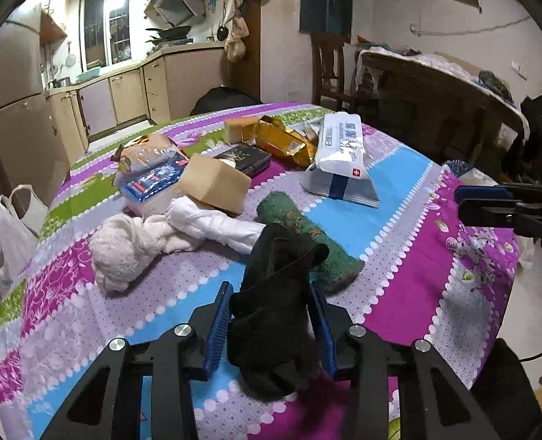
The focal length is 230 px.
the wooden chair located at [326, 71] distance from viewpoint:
149 cm
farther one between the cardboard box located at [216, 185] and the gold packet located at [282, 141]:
the gold packet
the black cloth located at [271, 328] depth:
9 cm
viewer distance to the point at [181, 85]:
125 cm
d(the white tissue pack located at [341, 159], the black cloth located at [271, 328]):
17 cm
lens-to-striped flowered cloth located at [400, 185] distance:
23 cm
